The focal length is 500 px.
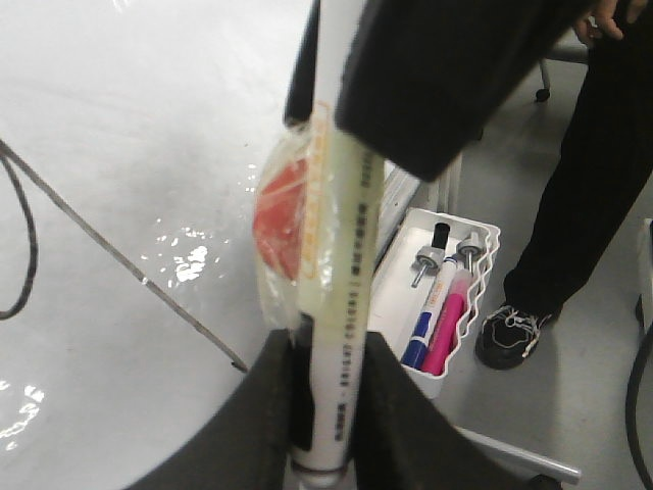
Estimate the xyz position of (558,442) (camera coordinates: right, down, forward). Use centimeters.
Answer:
(51.6, 48.5, 113.2)

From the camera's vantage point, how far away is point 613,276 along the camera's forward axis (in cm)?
152.4

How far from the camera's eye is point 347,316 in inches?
3.94

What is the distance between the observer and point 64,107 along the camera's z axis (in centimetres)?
19.0

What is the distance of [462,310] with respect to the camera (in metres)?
0.453

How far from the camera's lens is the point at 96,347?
16.5 cm

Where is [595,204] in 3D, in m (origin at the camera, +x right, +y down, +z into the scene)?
(0.485, -0.036, 0.918)

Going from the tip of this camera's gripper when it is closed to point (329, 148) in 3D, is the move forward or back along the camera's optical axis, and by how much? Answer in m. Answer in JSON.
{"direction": "back", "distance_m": 0.021}

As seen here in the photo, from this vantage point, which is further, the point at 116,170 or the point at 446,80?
the point at 116,170

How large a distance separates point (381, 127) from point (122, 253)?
134 mm

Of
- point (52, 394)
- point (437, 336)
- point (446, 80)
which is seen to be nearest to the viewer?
point (446, 80)

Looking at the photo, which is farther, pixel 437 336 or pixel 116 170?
pixel 437 336

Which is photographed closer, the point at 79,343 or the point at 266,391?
the point at 266,391

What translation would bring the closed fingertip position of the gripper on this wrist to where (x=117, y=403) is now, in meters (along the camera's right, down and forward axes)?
(-0.067, 0.025, 0.047)

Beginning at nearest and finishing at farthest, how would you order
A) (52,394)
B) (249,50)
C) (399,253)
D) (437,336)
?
(52,394) → (249,50) → (437,336) → (399,253)

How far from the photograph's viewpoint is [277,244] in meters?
0.112

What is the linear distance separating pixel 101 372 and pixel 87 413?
0.043ft

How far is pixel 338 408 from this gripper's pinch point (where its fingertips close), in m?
0.015

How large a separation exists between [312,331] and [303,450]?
2.6 cm

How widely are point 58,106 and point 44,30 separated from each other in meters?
0.034

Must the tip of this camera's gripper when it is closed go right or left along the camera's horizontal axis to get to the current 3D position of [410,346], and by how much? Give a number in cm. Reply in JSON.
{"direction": "right", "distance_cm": 6.9}

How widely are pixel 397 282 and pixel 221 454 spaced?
431mm

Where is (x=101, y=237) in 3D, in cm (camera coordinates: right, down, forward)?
(-8.0, 0.4, 17.9)

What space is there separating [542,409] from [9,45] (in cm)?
128.9

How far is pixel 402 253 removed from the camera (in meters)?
0.521

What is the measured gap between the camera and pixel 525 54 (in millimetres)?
81

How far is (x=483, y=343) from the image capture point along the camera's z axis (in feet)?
4.156
